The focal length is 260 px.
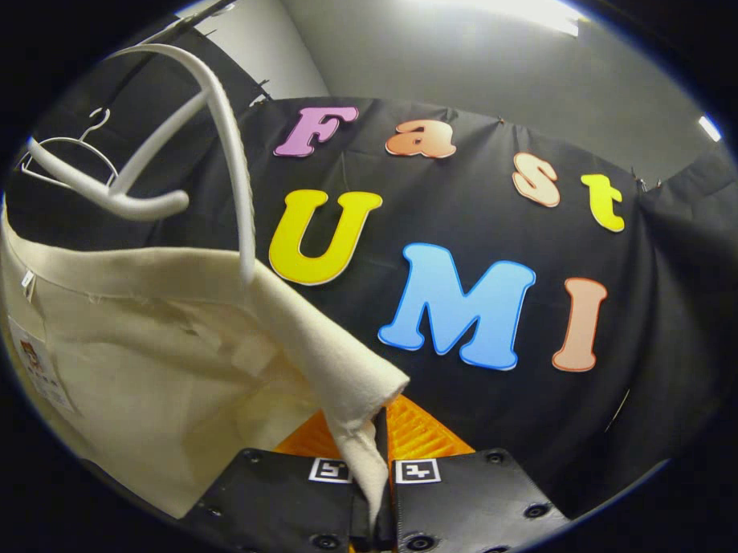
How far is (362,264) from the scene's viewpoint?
2.010ft

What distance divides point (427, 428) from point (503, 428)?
591mm

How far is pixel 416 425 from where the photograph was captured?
3.71 inches

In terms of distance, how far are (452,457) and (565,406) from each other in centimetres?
69.7

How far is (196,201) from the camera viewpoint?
745 mm

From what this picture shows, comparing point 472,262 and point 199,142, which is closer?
point 472,262

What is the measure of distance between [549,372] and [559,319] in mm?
152

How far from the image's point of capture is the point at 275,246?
2.173 feet

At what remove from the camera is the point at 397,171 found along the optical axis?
2.218 feet

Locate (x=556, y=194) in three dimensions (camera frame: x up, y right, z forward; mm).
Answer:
(289, 575, 596)

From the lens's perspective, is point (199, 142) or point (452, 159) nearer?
point (452, 159)

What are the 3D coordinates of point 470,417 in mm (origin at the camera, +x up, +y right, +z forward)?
(-377, 236, 482)

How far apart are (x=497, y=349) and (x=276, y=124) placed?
3.824 feet

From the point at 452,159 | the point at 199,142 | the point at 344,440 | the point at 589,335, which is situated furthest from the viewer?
the point at 199,142

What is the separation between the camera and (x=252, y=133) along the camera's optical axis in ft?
2.731

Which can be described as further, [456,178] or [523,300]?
[456,178]

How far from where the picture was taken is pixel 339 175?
69.9 centimetres

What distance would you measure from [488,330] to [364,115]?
90.3 cm

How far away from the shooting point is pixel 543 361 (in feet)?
1.601

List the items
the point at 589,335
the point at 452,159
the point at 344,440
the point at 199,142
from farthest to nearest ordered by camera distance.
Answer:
1. the point at 199,142
2. the point at 452,159
3. the point at 589,335
4. the point at 344,440

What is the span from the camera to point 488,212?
0.607 metres

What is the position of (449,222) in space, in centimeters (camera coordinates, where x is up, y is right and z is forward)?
(15.5, 20.2, 61.3)

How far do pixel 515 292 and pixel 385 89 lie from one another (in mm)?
2242
